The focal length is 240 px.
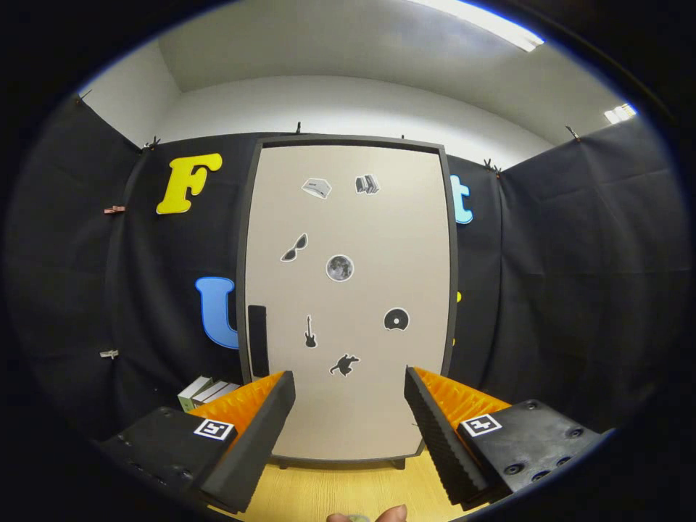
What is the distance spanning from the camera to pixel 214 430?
57 mm

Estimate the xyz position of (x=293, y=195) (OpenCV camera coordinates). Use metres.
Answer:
(-0.094, -0.132, 0.393)

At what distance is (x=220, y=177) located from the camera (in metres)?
0.85

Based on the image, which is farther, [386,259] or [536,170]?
[536,170]

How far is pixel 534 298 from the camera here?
79.4cm

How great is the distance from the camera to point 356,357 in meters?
0.36

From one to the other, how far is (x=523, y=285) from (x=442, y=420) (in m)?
1.08

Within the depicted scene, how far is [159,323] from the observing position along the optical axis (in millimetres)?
672

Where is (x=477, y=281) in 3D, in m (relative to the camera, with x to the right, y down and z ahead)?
(0.558, 0.097, 0.916)

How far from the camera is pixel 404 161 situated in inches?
16.09

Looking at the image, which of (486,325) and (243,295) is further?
(486,325)

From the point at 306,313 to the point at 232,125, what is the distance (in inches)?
46.02

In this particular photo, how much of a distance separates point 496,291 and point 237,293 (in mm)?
1020

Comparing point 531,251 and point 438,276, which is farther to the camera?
point 531,251

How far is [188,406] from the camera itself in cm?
40.1

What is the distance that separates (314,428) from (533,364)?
0.99 metres

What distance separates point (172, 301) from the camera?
2.368 feet

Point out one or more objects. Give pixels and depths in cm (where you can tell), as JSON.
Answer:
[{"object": "dark handle", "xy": [257, 339], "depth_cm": 36.1}, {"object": "wooden table", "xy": [344, 489]}, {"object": "small boxes", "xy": [206, 392], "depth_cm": 45.3}, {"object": "cabinet door", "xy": [347, 297], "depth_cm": 37.6}]
